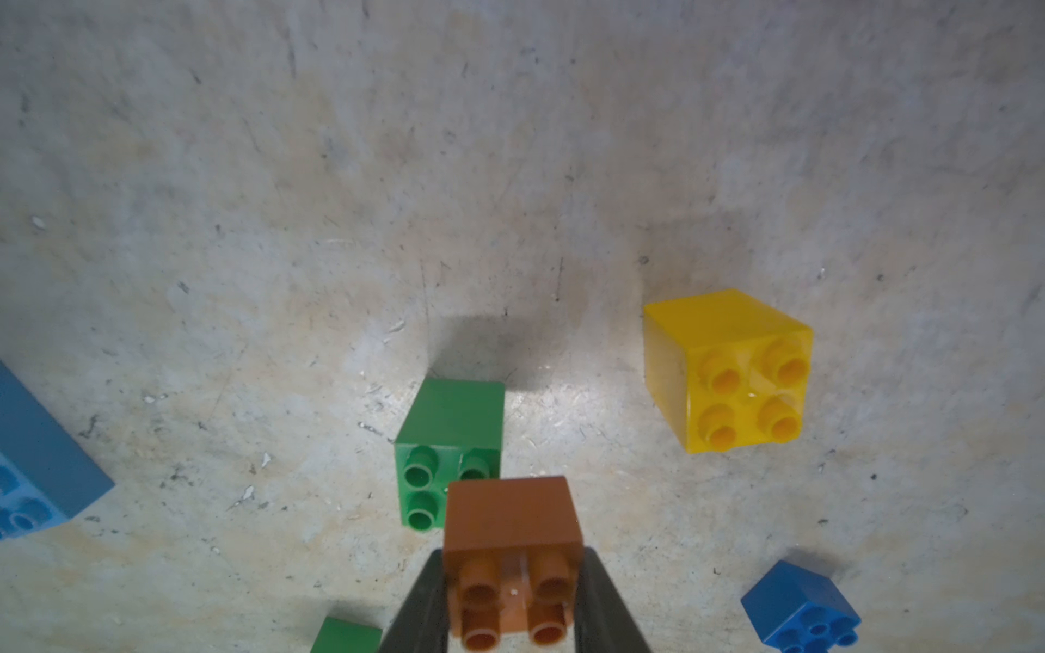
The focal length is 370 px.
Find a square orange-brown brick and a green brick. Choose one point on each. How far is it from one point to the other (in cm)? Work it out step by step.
Square orange-brown brick: pixel (513, 542), depth: about 8.0 cm
Green brick: pixel (452, 433), depth: about 11.1 cm
Offset across the image: about 2.4 cm
Depth offset = 11.1 - 8.0 = 3.1 cm
Total distance = sqrt(offset across the image^2 + depth offset^2) = sqrt(2.4^2 + 3.1^2) = 3.9 cm
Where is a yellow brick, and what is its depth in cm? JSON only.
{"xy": [727, 352], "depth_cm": 9.6}
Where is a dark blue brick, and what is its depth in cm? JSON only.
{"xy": [803, 617], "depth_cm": 16.5}
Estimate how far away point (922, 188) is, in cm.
11.5
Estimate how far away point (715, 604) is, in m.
0.19
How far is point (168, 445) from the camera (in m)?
0.16
